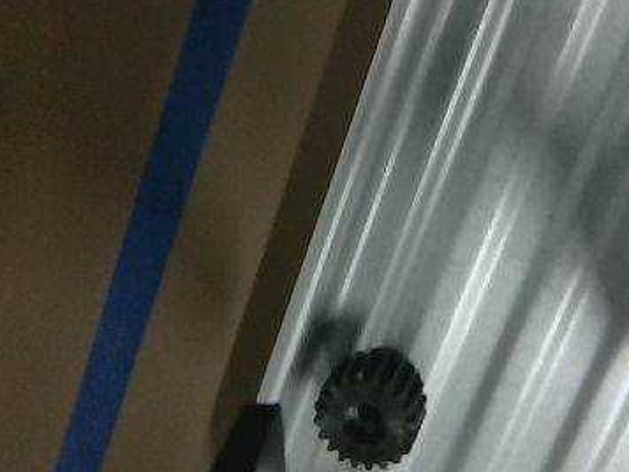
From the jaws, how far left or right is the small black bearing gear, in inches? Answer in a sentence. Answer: Compared with the fingertips, the small black bearing gear sits off to the side by 0.9 inches left.
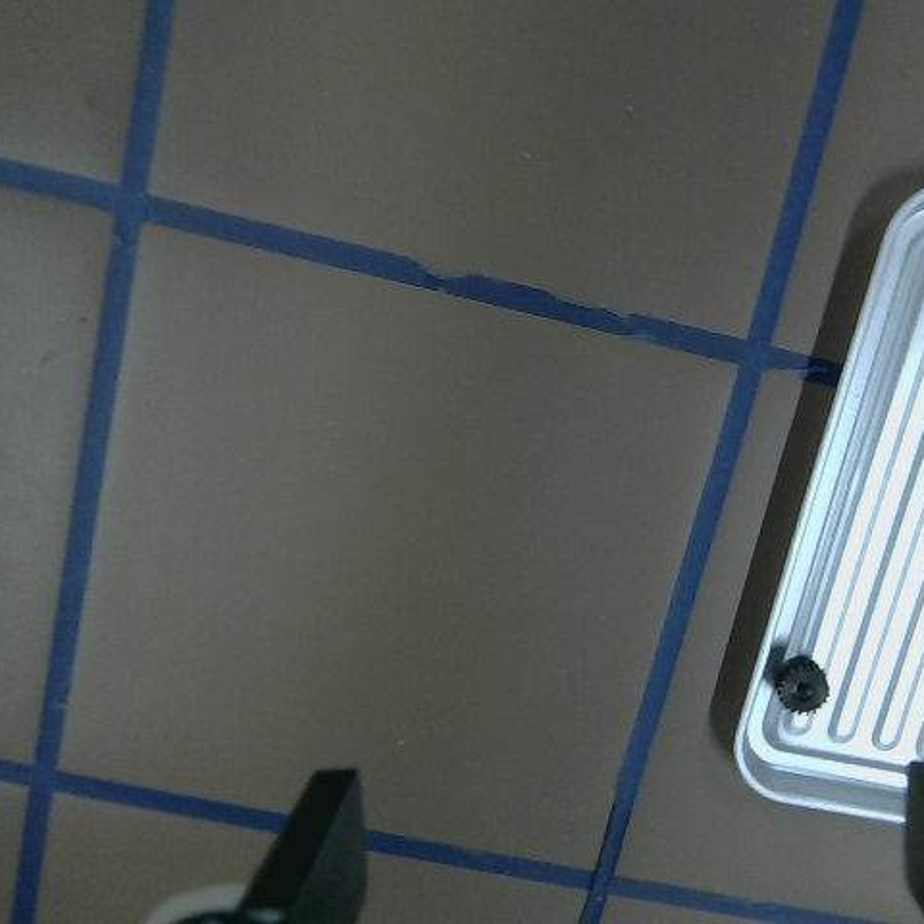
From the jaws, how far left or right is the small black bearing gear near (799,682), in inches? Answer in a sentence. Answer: Compared with the fingertips, the small black bearing gear near (799,682) sits off to the side by 3.3 inches right.
